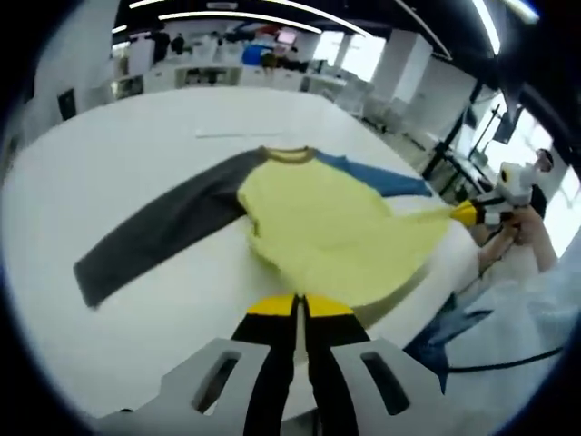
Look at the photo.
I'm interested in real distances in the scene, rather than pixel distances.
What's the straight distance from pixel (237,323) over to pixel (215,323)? 2.6 centimeters
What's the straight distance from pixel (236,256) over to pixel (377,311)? 21.6 centimeters
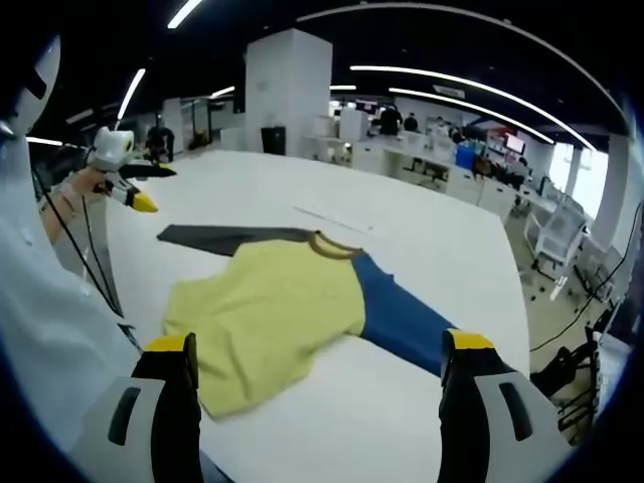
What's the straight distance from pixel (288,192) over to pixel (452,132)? 585.4 centimeters
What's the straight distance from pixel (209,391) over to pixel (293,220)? 48.4 centimeters
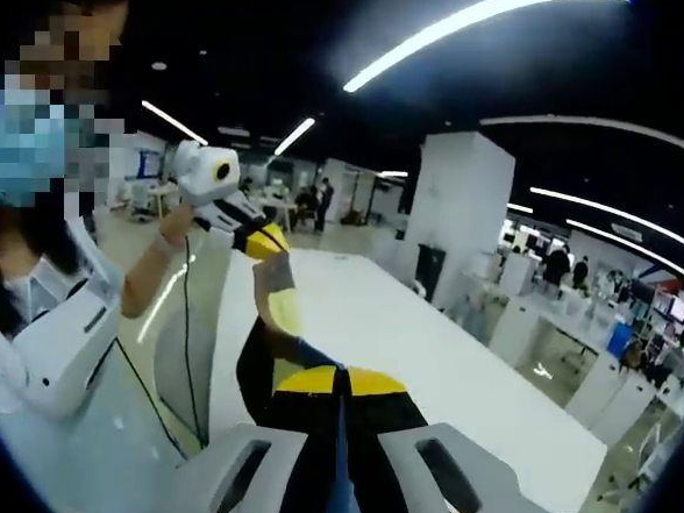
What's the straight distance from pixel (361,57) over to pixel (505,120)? 182.0 centimeters
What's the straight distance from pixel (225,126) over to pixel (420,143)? 509.6 centimeters
